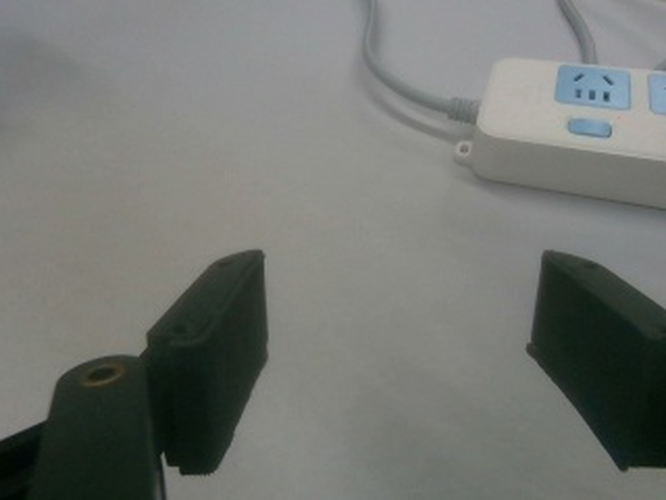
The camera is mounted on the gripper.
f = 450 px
* **greater camera distance (pixel column 167, row 278, pixel column 456, row 423):** pixel column 167, row 278
* **camera-to-pixel column 515, row 273 distance (cm):** 18.9
* **pixel column 167, row 278 ↔ pixel column 535, row 407 distance (cm):** 16.3
* **range offset pixel column 325, row 21 behind pixel column 535, row 407 (cm):** 18.8
